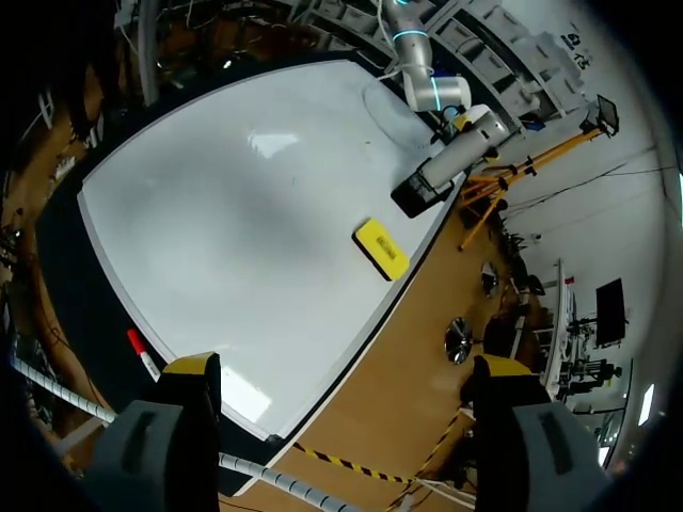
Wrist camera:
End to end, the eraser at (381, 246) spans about 11.3cm.
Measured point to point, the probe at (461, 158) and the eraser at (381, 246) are 20.5cm apart.
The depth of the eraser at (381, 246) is 38.1cm.
